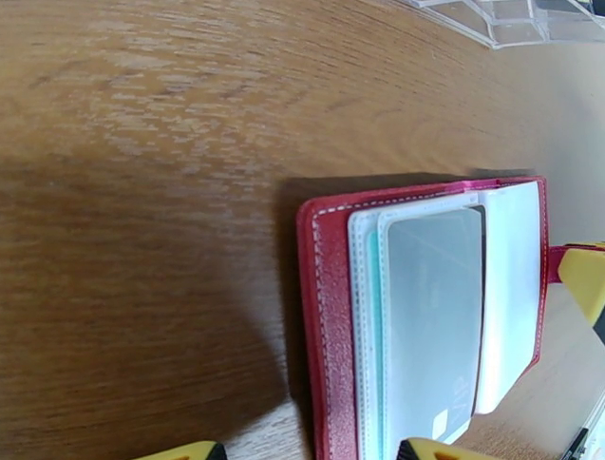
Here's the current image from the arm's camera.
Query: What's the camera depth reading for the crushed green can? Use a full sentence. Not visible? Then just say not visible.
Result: not visible
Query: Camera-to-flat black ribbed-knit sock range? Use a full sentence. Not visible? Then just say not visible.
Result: not visible
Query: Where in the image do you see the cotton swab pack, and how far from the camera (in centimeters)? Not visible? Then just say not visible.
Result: not visible
